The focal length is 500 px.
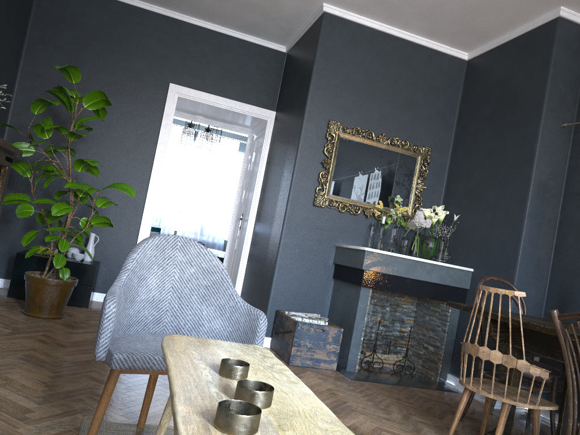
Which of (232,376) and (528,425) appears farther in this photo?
(528,425)

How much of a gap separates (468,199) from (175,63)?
3172 mm

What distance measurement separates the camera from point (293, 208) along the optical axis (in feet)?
14.2

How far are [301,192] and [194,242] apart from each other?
2.26 metres

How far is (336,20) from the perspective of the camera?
443cm

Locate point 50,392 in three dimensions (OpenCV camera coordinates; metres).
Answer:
(-1.09, 0.76, 2.29)

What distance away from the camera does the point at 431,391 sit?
12.3 feet

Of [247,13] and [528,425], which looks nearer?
[528,425]

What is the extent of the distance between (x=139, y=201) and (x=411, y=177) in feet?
8.78

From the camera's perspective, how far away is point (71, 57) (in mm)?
4849

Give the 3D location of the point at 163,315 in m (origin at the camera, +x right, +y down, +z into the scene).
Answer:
(-0.52, 0.37, 2.08)

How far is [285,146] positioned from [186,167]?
5309 mm

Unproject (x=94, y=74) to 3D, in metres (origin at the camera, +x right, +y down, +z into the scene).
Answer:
(-1.91, -1.48, 4.91)

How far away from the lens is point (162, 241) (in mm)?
2090

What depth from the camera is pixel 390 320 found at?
4.56 m

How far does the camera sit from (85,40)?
4.88 meters

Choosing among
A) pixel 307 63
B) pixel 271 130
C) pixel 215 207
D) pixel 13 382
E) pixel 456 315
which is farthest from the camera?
pixel 215 207

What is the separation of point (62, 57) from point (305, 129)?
2.49 metres

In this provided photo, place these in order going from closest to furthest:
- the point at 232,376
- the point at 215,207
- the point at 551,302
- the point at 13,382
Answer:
the point at 232,376 < the point at 13,382 < the point at 551,302 < the point at 215,207

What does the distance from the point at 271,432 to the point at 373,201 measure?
384 cm

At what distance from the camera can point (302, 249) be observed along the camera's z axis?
172 inches

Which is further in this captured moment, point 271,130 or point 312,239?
point 271,130

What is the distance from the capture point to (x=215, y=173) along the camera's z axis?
9.82 m
